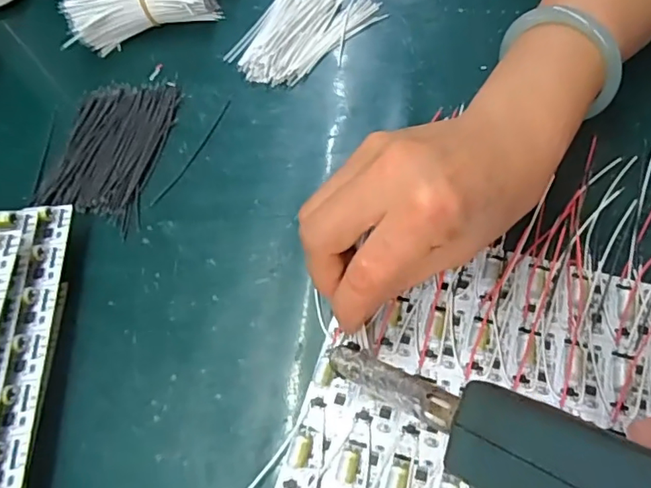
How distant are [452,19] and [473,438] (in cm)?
28.9

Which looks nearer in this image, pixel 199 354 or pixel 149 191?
pixel 199 354

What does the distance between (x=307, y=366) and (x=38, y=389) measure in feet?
0.390

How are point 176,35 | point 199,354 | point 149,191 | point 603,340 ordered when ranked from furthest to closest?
point 176,35 > point 149,191 > point 199,354 > point 603,340

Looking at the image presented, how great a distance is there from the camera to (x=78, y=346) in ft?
0.946

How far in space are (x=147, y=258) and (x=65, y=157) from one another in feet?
0.278

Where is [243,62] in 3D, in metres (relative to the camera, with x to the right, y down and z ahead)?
(-0.052, -0.121, 0.347)

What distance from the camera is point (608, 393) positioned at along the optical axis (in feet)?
0.803

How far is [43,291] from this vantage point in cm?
28.4

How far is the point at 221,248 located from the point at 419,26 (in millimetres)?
198

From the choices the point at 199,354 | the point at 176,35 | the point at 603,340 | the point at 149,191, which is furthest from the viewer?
the point at 176,35

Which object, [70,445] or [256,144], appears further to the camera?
[256,144]

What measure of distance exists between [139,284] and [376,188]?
0.150 metres

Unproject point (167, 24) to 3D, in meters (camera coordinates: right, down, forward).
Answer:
(-0.108, -0.154, 0.369)

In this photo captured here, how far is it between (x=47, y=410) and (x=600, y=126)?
1.056 ft

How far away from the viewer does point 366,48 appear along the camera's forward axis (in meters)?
0.344

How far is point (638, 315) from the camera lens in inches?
9.90

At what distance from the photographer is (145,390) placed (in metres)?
0.277

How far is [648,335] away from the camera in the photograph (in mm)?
249

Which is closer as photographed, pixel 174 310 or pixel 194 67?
pixel 174 310

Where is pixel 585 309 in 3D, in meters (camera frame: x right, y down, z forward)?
(0.131, 0.032, 0.257)

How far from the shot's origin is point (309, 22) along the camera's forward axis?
35.3 cm

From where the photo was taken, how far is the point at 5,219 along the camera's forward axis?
28.5 cm
